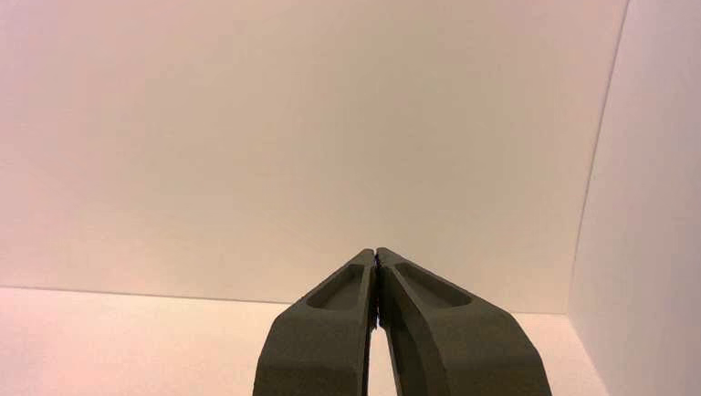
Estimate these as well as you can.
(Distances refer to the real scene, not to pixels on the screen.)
Checking: how far is the spot at pixel (x=309, y=365) from the spot at pixel (x=232, y=359)? Roughly is fine. 0.59 m
Estimate how far from the lens the spot at pixel (x=314, y=23) is. Roughly is fine. 0.51 m
Tell me how far into the scene the spot at pixel (x=13, y=392) sits, measured from the camera. Roughly is fine. 0.55 m
Tell me how far into the scene the spot at pixel (x=606, y=371) sits, measured from the camera. Roughly is fine. 0.53 m
Is the spot at pixel (x=242, y=352) in excess of 0.2 m from the lens? (Y/N) Y
Which has the lower depth value, the spot at pixel (x=232, y=359) or the spot at pixel (x=309, y=365)? The spot at pixel (x=309, y=365)
Depth reading at the spot at pixel (x=134, y=56)? Roughly is fine. 0.55 m
